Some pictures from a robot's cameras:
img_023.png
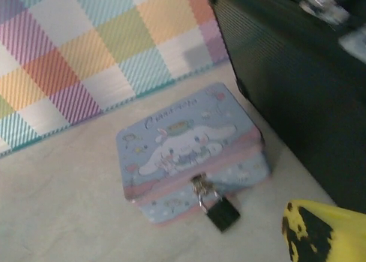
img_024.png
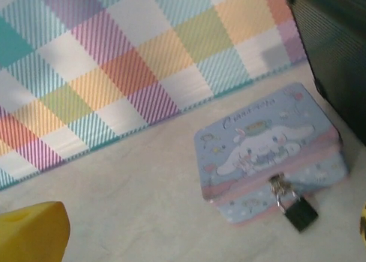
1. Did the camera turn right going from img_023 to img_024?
No
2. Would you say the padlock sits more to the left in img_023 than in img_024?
Yes
